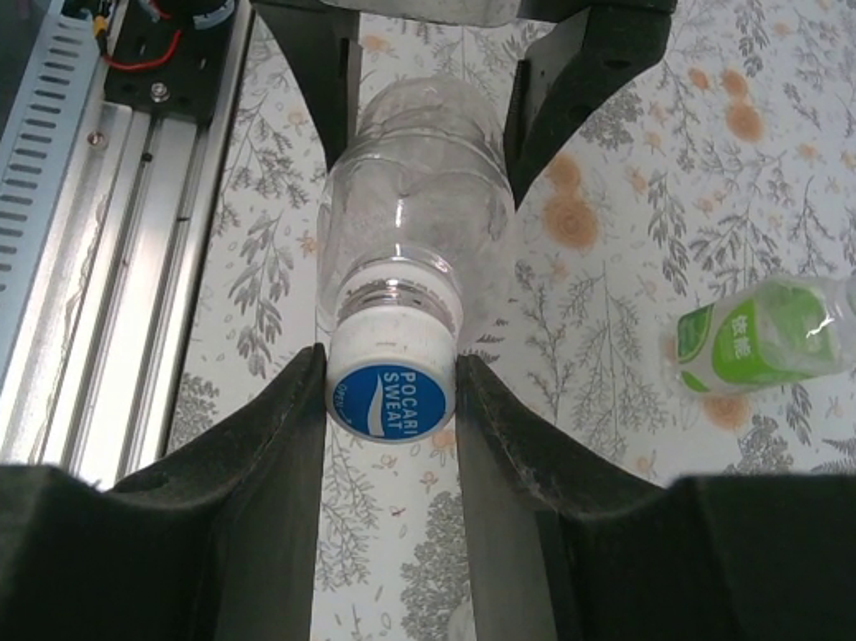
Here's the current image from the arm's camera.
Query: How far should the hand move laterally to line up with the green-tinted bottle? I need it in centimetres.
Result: Something like 22.4 cm to the right.
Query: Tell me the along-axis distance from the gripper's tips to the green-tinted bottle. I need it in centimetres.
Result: I'd say 13.7 cm.
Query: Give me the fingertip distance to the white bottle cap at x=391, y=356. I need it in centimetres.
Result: Around 1.7 cm, I'd say.
